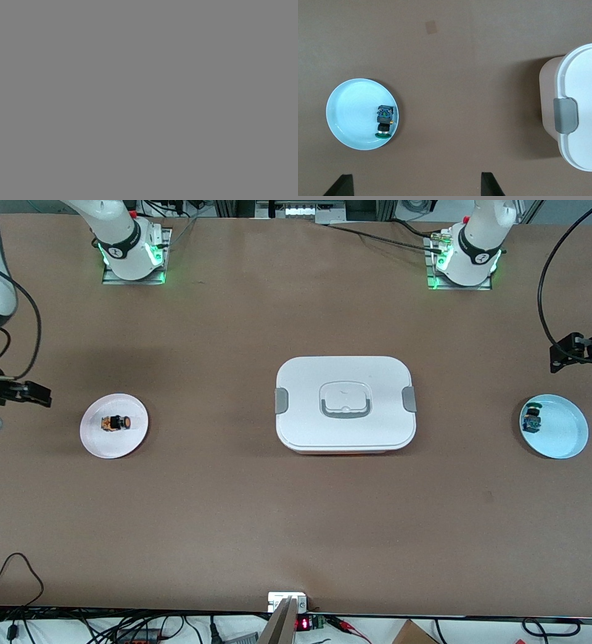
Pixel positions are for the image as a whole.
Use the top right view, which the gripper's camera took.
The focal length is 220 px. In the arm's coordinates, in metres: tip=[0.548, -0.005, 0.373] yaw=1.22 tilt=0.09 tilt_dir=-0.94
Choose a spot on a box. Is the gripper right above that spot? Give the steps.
Box: pixel (587, 104)
Going straight down, the gripper lands at: (435, 95)
Offset right in the picture ~ 0.273 m
Offset up in the picture ~ 0.004 m
Picture right, in the arm's axes = (cos(yaw), sin(yaw)) = (cos(1.22), sin(1.22)) = (0.344, 0.939)
Picture up, in the arm's axes = (-sin(yaw), cos(yaw)) = (-0.939, 0.344)
Move = offset right * picture right + offset up * picture up = 0.273 * (0.344, 0.939) + 0.004 * (-0.939, 0.344) = (0.090, 0.258) m
Goal = tip + move = (0.548, -0.005) + (0.090, 0.258) = (0.638, 0.253) m
Length of the move = sqrt(0.090**2 + 0.258**2) = 0.273 m
Lined up (within 0.02 m)? 0.273 >= 0.02, so no
